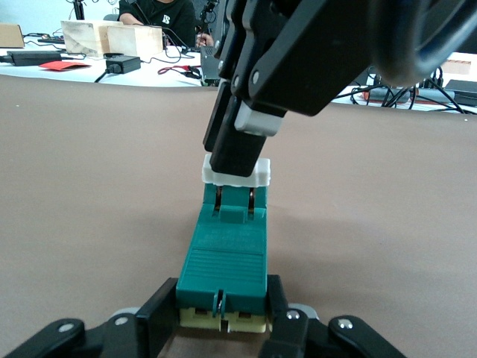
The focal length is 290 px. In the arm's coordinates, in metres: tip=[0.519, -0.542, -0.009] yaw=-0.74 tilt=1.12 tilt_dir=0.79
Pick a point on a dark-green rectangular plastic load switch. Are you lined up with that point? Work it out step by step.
Dark-green rectangular plastic load switch: at (227, 257)
Going straight down, the gripper lands at: (222, 291)
Gap right in the picture ≈ 0.001 m
Gap up in the picture ≈ -0.002 m
Picture right, in the arm's axes = (cos(yaw), sin(yaw)) = (cos(-0.74), sin(-0.74)) = (0.738, -0.674)
Picture up, in the arm's axes = (-sin(yaw), cos(yaw)) = (0.674, 0.738)
Move = gap right * picture right + gap up * picture up = 0.001 * (0.738, -0.674) + (-0.002) * (0.674, 0.738) = (-0.001, -0.002) m
Goal = tip + move = (0.519, -0.542) + (-0.001, -0.002) = (0.518, -0.544) m
Distance to move = sqrt((-0.001)^2 + (-0.002)^2) = 0.002 m
Lined up (within 0.02 m)? 0.002 < 0.02, so yes
